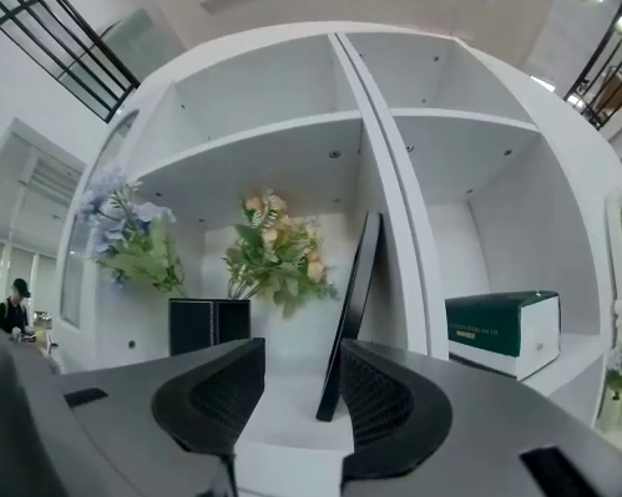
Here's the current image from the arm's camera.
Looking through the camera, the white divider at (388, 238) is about 168 mm away.
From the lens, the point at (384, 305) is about 199 mm away.
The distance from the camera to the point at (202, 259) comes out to 437 mm.
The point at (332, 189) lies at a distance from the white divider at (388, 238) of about 189 mm.
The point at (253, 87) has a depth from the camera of 385 mm.
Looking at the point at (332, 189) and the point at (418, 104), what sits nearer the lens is the point at (332, 189).
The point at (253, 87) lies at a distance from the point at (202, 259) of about 465 mm.
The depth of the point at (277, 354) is 359 mm.
